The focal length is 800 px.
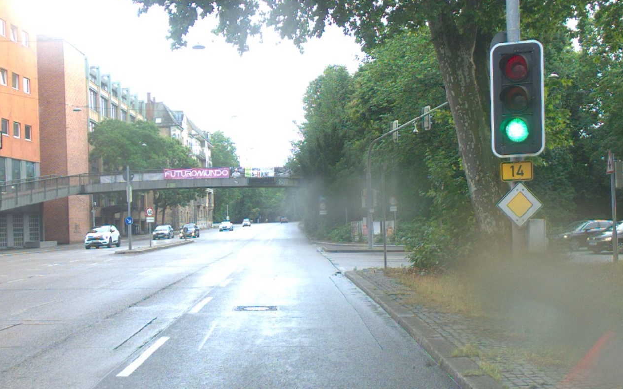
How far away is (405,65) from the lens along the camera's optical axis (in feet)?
177

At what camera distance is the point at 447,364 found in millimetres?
8569

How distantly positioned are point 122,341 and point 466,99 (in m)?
14.9

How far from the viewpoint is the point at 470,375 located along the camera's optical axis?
25.2ft

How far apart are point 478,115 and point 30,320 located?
46.2 feet

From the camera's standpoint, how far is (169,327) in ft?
39.4

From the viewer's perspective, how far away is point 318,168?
63.2 metres

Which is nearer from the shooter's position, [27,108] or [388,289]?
[388,289]

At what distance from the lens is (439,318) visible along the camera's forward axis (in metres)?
11.7

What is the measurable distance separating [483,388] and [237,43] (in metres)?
19.8

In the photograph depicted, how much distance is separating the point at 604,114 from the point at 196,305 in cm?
6047

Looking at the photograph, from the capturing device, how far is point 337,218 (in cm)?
6448

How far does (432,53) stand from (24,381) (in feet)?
67.4

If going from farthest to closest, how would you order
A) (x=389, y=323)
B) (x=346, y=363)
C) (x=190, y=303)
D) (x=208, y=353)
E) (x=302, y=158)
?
1. (x=302, y=158)
2. (x=190, y=303)
3. (x=389, y=323)
4. (x=208, y=353)
5. (x=346, y=363)

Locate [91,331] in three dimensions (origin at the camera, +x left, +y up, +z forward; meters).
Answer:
(3.17, -1.89, 11.41)

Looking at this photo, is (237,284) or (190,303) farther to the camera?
(237,284)

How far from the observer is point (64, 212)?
252ft

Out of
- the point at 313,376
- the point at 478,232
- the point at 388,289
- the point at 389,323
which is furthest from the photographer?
the point at 478,232

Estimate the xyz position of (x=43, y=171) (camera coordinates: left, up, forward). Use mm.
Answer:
(26001, 2140, 77033)

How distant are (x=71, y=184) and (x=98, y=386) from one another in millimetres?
73889

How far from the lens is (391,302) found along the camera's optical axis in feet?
46.8

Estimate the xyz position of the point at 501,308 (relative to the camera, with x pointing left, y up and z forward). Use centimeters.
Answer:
(-301, -173, 1275)
